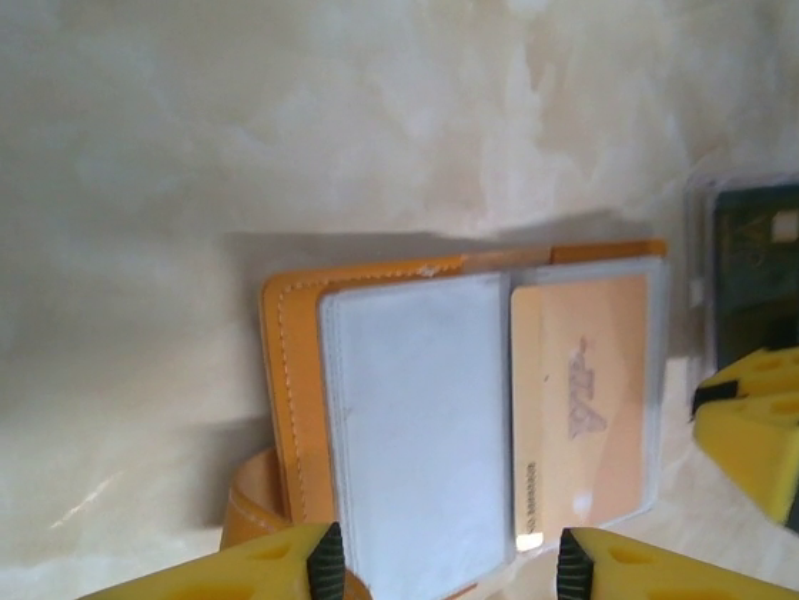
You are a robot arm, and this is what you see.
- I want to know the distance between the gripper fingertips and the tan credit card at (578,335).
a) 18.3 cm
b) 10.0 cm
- b
